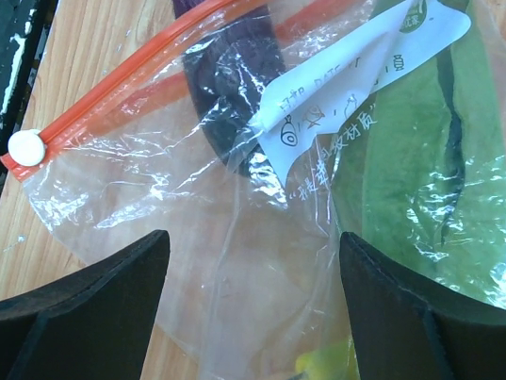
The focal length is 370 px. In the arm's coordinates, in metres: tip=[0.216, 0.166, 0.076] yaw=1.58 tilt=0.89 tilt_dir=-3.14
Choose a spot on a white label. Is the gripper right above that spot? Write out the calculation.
White label: at (322, 110)
Where the gripper would land: (255, 229)
Offset right in the picture ≈ 0.030 m
Offset up in the picture ≈ 0.057 m
Picture right, in the arm's axes = (cos(yaw), sin(yaw)) = (cos(1.58), sin(1.58)) = (-0.009, 1.000)
Picture up, in the arm's axes = (-sin(yaw), cos(yaw)) = (-1.000, -0.009)
Move = offset right × picture right + offset up × picture up = 0.030 × (-0.009, 1.000) + 0.057 × (-1.000, -0.009) = (-0.057, 0.029) m
New position = tip + move = (0.216, 0.166) + (-0.057, 0.029) = (0.159, 0.195) m
Length of the move = √((-0.057)² + 0.029²) = 0.064 m
Lined up (within 0.02 m)? 0.064 ≥ 0.02, so no
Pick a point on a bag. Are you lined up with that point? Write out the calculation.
Bag: at (367, 106)
Where the gripper would land: (255, 229)
Offset right in the picture ≈ 0.052 m
Offset up in the picture ≈ 0.062 m
Picture right, in the arm's axes = (cos(yaw), sin(yaw)) = (cos(1.58), sin(1.58)) = (-0.009, 1.000)
Picture up, in the arm's axes = (-sin(yaw), cos(yaw)) = (-1.000, -0.009)
Move = offset right × picture right + offset up × picture up = 0.052 × (-0.009, 1.000) + 0.062 × (-1.000, -0.009) = (-0.062, 0.051) m
New position = tip + move = (0.216, 0.166) + (-0.062, 0.051) = (0.154, 0.217) m
Length of the move = √((-0.062)² + 0.051²) = 0.080 m
Lined up (within 0.02 m)? 0.080 ≥ 0.02, so no
